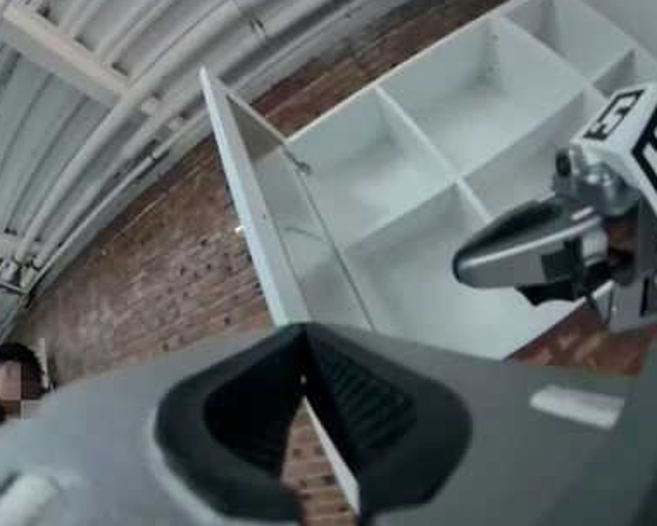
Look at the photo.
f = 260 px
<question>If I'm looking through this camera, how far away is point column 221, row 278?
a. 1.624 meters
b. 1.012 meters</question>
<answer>b.</answer>
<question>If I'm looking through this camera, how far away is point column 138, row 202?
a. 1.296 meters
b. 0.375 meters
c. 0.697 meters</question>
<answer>a.</answer>
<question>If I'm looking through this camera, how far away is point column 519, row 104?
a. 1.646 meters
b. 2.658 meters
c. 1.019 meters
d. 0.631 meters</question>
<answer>d.</answer>
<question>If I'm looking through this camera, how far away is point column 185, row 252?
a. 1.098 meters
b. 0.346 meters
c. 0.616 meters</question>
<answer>a.</answer>
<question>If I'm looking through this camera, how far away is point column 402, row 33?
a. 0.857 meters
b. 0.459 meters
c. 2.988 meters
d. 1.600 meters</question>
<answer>a.</answer>
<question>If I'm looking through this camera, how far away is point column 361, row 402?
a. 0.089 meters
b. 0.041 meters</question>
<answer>a.</answer>
